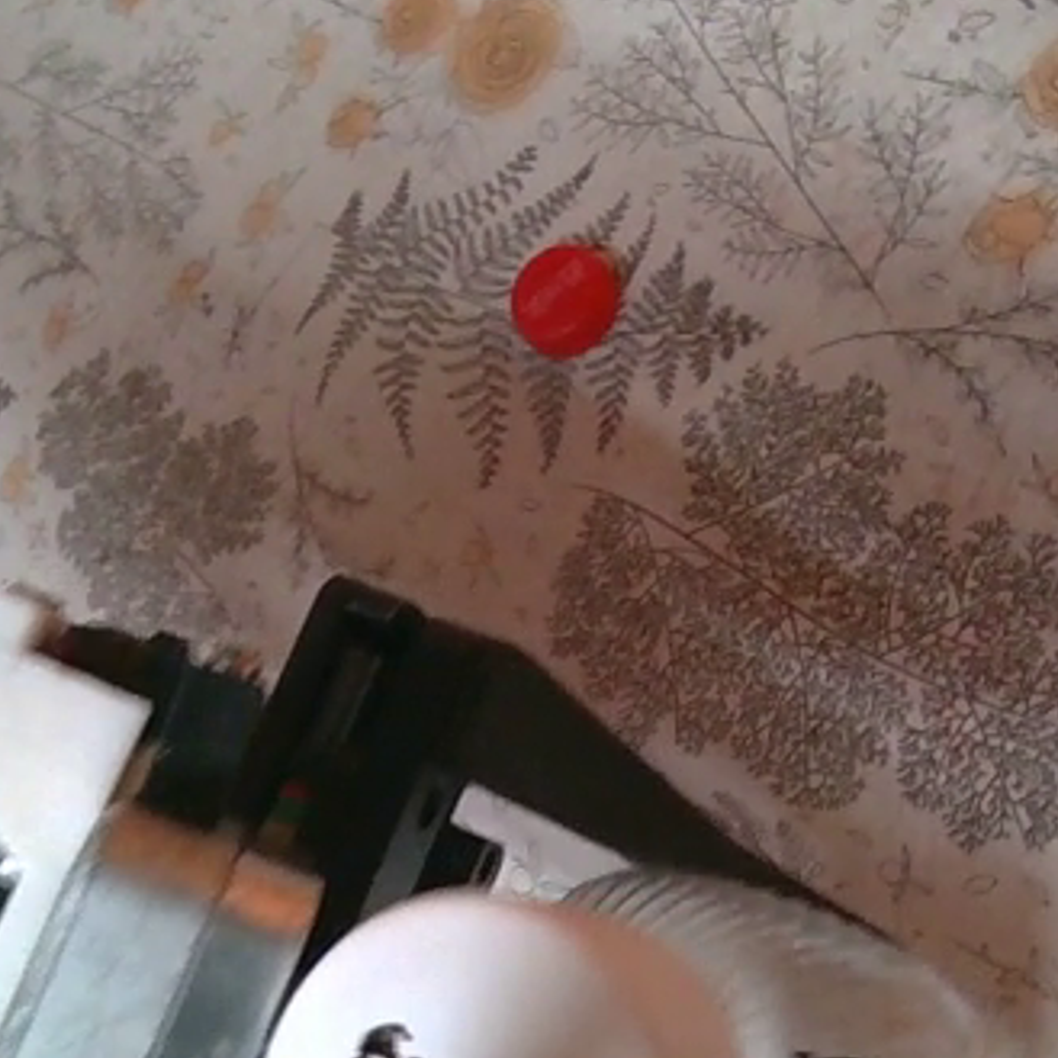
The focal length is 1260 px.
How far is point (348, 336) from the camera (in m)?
0.393
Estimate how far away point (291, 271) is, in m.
0.408
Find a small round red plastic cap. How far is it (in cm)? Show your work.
Pixel: (564, 294)
Edges: (567, 246), (567, 355)
Apparent span = 355 - 246 = 109 px
Physical span ≈ 3.0 cm
Distance = focal length · physical span / apparent span = 1260 · 3.0 / 109 = 34.7 cm
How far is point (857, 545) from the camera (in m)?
0.308
